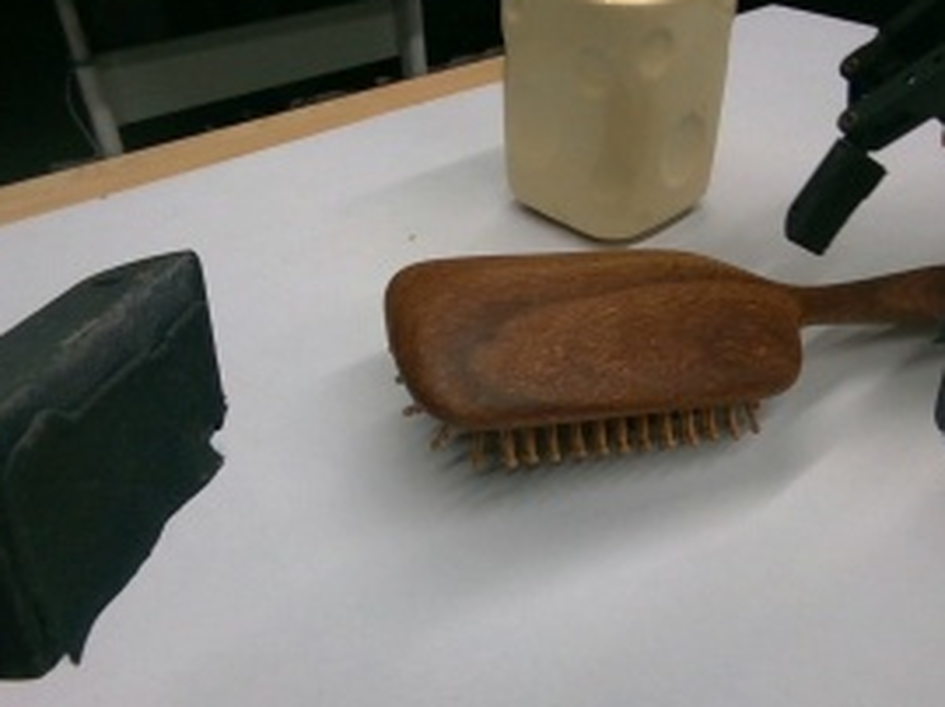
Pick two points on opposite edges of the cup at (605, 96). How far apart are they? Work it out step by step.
True size ≈ 9.7 cm
Opposite edges: (505, 96), (722, 96)
Size in the image = 722 − 505 = 217 px
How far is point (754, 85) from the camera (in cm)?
53.0
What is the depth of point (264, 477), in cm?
23.8
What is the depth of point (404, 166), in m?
0.429
